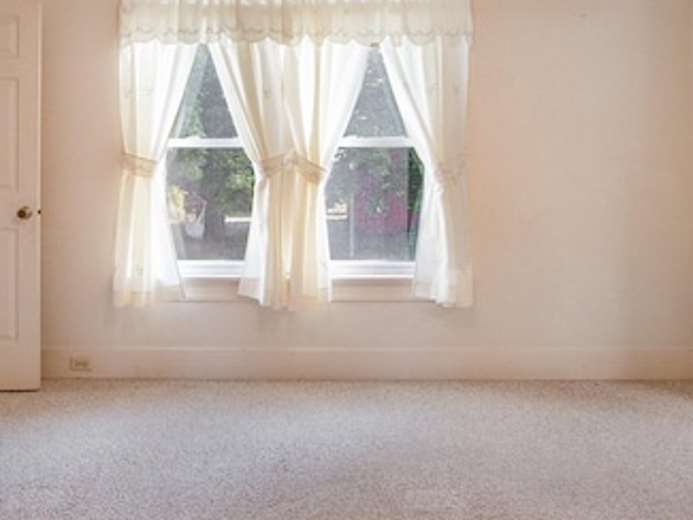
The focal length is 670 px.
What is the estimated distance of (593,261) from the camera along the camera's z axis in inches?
155

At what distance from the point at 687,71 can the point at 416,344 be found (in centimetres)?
217

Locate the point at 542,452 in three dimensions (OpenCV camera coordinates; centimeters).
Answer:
(81, 79, 298)

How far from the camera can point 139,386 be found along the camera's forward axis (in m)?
3.67

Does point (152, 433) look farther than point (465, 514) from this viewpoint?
Yes

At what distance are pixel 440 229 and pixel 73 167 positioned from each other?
2.09 meters

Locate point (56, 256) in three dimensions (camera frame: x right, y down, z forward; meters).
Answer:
(-1.65, -0.02, 3.70)

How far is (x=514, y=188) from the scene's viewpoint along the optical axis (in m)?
3.85

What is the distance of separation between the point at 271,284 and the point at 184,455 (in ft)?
3.69

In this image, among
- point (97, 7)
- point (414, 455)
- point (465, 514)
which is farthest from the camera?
point (97, 7)

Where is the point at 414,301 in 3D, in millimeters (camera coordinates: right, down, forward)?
(374, 222, 3884)

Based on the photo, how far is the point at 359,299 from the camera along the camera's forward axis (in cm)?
386

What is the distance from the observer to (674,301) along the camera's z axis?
3.98m

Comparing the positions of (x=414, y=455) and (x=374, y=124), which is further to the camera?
(x=374, y=124)

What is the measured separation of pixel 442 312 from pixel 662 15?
81.7 inches

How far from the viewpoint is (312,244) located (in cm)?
369

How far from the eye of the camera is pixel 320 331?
3862 millimetres

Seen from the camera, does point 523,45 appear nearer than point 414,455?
No

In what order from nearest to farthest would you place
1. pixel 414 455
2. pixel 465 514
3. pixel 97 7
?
pixel 465 514 → pixel 414 455 → pixel 97 7

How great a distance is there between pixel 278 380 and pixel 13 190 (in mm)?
1771

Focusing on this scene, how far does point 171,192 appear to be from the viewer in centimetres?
380

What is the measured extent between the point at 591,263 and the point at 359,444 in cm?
179

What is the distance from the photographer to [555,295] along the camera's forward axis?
3.94 m
